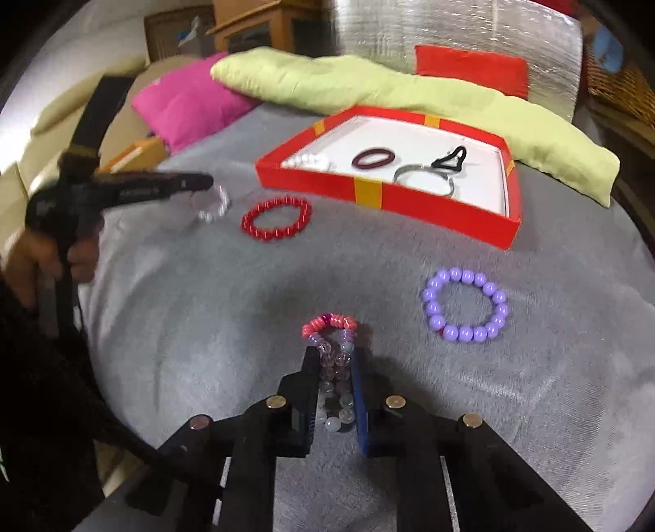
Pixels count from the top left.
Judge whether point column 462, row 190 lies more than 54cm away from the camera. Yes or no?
no

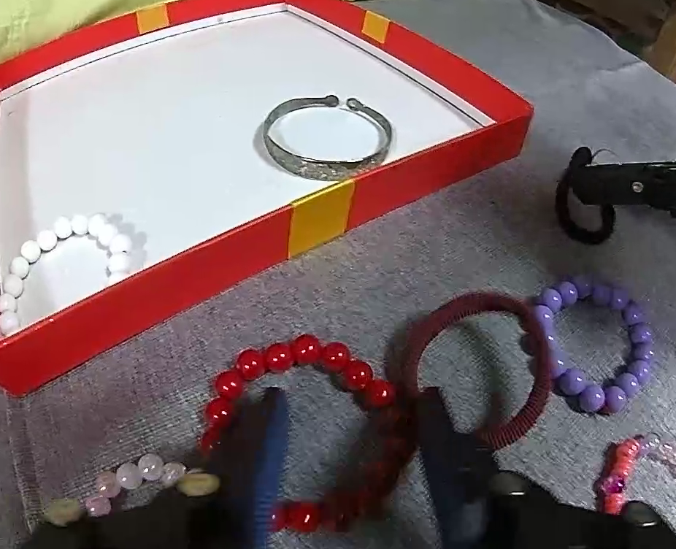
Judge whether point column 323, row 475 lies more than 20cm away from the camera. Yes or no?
no

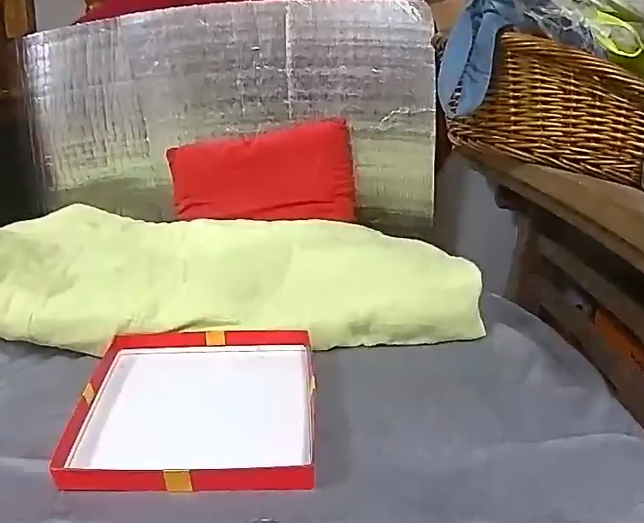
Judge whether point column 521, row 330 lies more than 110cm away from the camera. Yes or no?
no

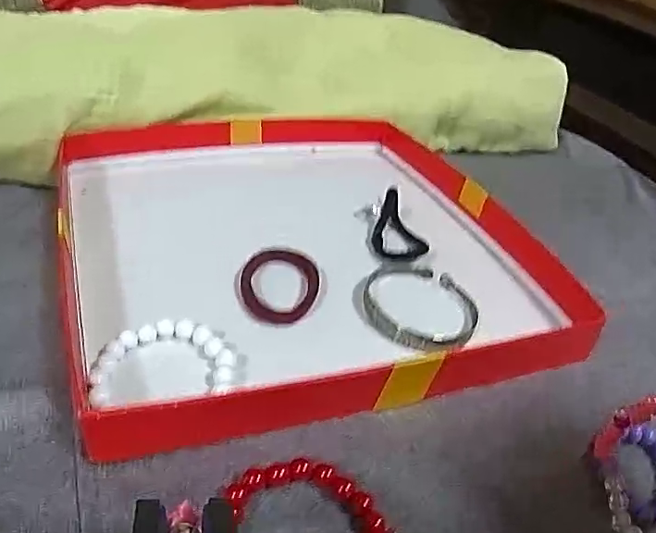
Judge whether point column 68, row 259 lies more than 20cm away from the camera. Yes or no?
yes

